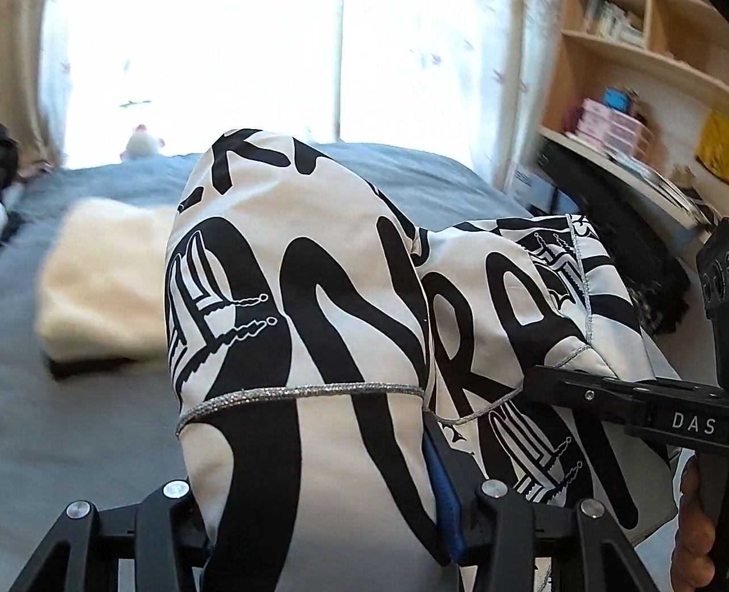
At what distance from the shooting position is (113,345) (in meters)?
0.321

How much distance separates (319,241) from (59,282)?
42.2 cm

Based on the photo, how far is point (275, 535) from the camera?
6.4cm

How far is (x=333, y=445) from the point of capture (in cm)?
7.9

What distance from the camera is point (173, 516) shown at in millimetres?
59

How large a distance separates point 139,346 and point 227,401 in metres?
0.338

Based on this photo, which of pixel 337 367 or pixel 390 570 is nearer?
pixel 390 570

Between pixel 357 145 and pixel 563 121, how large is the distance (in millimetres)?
833

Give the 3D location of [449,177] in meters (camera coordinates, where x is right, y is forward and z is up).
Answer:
(0.273, 1.044, 0.379)

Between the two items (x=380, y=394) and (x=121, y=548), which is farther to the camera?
(x=380, y=394)

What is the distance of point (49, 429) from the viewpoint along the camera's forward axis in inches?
10.34

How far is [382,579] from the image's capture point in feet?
0.209

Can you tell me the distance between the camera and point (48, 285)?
0.313 metres

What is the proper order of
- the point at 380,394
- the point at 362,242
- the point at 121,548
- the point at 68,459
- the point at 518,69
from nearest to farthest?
the point at 121,548
the point at 380,394
the point at 362,242
the point at 68,459
the point at 518,69

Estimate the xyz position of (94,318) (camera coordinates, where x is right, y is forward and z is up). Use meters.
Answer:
(-0.315, 0.320, -0.018)

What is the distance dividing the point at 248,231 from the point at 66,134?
1292 mm

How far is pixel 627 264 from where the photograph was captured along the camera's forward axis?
3.020 ft

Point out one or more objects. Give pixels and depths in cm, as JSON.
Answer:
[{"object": "grey bed", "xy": [47, 431], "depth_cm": 25.9}, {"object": "folded cream towel", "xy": [104, 284], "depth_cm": 35.2}]
